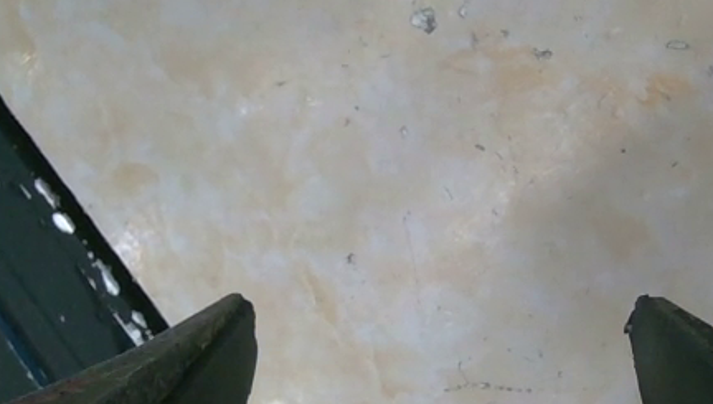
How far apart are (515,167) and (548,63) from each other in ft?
0.119

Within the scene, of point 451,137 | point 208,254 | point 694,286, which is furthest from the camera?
point 208,254

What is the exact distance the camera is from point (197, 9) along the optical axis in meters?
0.289

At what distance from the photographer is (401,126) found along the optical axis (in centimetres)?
25.5

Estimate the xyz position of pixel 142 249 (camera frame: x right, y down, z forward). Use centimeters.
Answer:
(-8.7, 2.0, 31.3)

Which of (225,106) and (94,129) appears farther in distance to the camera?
(94,129)

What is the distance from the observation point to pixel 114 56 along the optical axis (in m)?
0.309

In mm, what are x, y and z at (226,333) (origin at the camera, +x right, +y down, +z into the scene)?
(-23, 24, 133)

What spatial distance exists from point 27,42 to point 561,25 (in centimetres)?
23.0

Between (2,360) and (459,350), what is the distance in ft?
0.704

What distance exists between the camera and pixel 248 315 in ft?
0.492

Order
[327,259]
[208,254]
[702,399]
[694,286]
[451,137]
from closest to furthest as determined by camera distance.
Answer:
[702,399], [694,286], [451,137], [327,259], [208,254]

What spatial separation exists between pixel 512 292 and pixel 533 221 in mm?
26

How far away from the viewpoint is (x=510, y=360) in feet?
0.804

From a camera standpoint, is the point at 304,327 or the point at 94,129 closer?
the point at 304,327

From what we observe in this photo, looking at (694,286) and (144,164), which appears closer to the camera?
(694,286)

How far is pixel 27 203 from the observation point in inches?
13.26

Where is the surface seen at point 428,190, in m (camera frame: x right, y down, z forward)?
(0.026, -0.004, 0.252)

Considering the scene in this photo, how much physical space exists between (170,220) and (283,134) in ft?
0.210

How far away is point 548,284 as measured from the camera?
0.775ft

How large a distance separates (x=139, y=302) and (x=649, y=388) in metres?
0.236

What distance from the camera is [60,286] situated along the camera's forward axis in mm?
333

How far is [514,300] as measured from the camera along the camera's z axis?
0.242 meters
